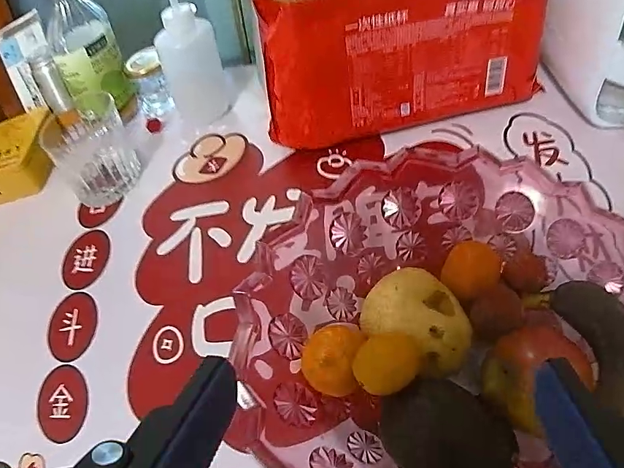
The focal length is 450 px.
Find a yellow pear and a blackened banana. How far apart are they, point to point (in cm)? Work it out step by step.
Yellow pear: at (416, 309), depth ~ 25.2 cm
Blackened banana: at (606, 335), depth ~ 24.4 cm
Difference across the image ~ 11.8 cm
Depth difference = 25.2 - 24.4 = 0.8 cm
Distance = sqrt(difference across the image**2 + depth difference**2) = sqrt(11.8**2 + 0.8**2) = 11.8 cm
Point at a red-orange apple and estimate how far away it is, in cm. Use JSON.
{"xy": [518, 361], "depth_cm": 23.8}
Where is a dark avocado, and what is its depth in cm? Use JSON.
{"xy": [445, 430], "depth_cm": 21.3}
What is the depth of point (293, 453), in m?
0.208
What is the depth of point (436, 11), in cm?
33.6
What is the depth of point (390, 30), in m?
0.335
